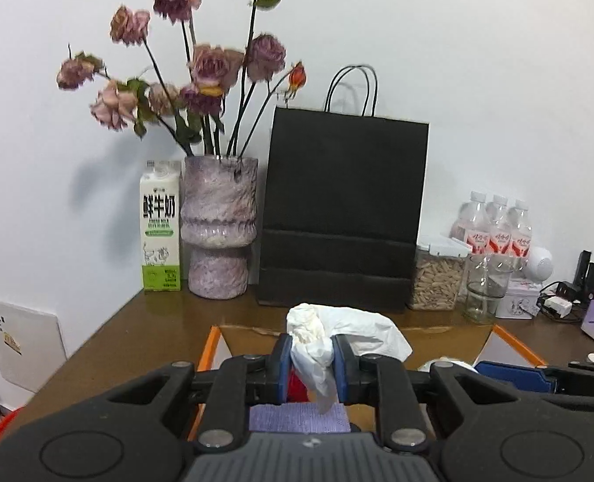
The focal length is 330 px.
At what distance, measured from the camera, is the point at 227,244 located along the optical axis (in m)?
0.525

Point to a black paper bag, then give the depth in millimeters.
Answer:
(341, 213), 525 millimeters

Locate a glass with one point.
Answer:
(487,285)

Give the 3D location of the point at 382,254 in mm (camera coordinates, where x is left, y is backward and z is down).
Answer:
(-142, -532, 22)

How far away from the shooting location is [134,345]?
0.385m

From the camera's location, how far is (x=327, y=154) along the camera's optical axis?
51.0cm

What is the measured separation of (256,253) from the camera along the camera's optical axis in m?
0.599

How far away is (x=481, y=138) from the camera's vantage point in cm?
59.4

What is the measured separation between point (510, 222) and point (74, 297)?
1.051m

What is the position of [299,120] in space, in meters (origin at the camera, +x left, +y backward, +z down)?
(-0.003, -0.504, -0.194)

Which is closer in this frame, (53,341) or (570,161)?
(570,161)

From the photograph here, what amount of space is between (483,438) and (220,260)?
1.714 ft

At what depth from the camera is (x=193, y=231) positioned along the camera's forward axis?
1.713ft

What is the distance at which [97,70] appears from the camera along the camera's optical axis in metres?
0.418

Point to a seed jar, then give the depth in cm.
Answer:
(437, 277), 54.4 cm

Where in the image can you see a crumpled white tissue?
[343, 328]

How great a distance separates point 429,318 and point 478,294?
0.107m

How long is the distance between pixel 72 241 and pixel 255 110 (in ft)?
1.719

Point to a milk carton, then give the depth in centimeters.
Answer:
(160,233), 54.8 centimeters

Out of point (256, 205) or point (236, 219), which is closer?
point (236, 219)

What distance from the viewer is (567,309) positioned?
52.8 centimetres

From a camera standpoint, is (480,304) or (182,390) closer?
(182,390)

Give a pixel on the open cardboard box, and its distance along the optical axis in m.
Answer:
[212, 345], 0.277 m
